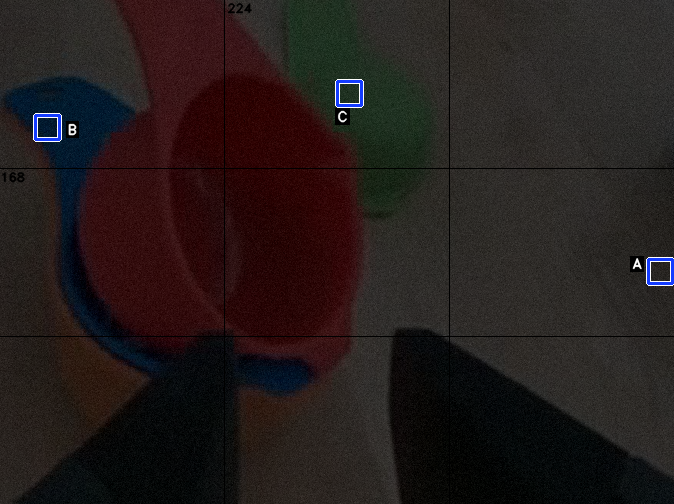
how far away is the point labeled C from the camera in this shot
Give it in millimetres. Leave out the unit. 375
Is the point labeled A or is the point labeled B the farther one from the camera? point labeled A
